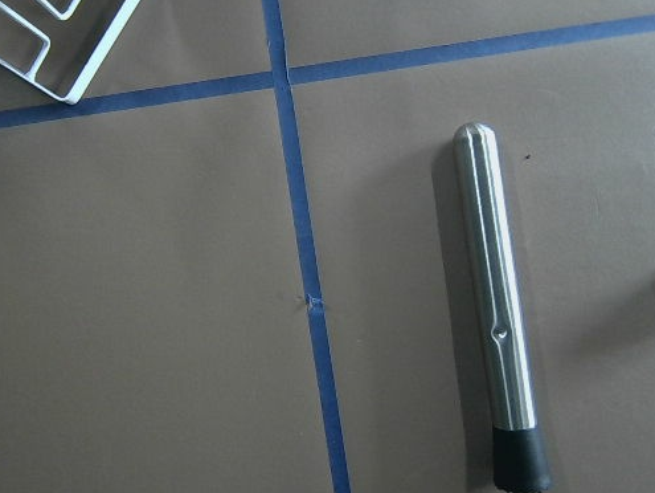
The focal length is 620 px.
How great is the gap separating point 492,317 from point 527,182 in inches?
3.23

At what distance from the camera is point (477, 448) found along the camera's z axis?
1.217 feet

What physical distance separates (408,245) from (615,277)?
0.406ft

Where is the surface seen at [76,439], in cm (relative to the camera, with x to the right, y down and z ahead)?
(-14.8, 11.3, 36.1)

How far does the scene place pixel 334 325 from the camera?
36.4 centimetres

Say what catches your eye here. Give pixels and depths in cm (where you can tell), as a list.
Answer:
- white cup rack (12, 21)
- muddler (496, 314): 35.0 cm

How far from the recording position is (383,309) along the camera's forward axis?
1.197 feet

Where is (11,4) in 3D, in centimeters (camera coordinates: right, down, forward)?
(-18.3, -14.0, 34.4)

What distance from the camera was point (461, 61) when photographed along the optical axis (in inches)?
14.12

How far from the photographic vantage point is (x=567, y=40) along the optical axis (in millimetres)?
361

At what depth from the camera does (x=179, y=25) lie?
0.35m

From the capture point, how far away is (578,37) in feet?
1.18

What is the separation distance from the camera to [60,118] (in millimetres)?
351

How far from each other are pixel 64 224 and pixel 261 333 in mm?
132

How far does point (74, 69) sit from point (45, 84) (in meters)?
0.02
